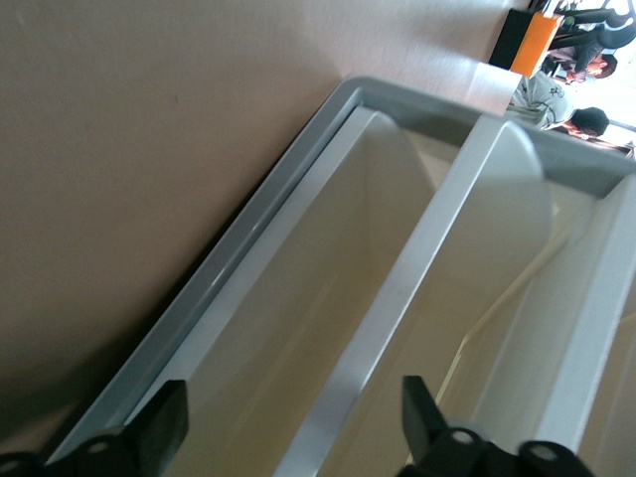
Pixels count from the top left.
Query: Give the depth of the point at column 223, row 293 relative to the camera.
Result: 17.2 centimeters
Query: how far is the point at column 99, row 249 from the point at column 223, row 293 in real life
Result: 5.8 centimeters
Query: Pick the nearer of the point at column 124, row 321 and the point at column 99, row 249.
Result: The point at column 99, row 249
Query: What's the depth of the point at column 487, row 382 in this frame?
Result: 23.3 centimeters
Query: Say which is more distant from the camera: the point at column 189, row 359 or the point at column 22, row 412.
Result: The point at column 189, row 359
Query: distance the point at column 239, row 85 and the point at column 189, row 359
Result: 11.2 centimeters
